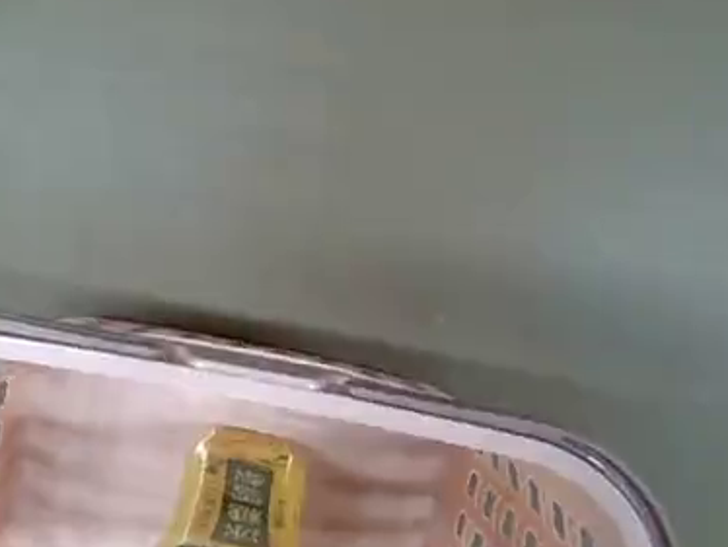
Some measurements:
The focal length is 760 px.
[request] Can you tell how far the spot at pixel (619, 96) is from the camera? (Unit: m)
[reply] 0.403 metres
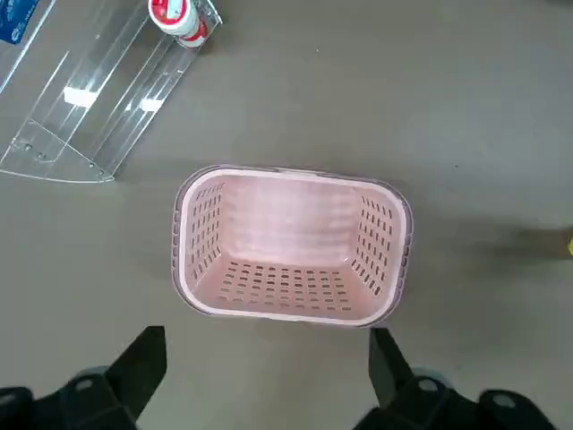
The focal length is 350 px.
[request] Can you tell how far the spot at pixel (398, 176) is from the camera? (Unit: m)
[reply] 0.598 metres
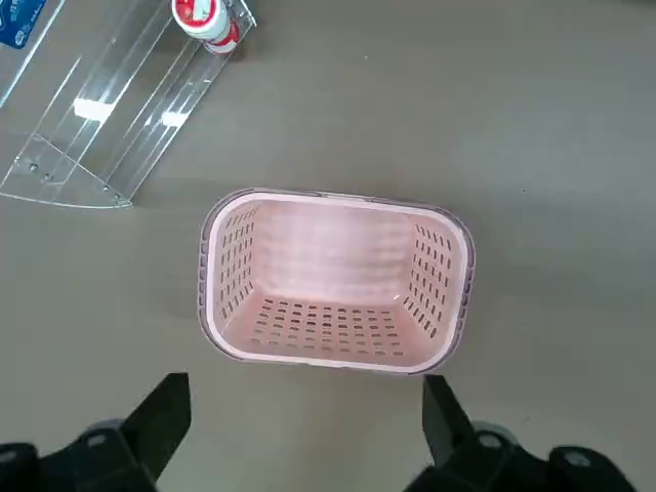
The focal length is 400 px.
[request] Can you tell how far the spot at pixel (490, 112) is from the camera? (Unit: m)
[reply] 0.570 metres
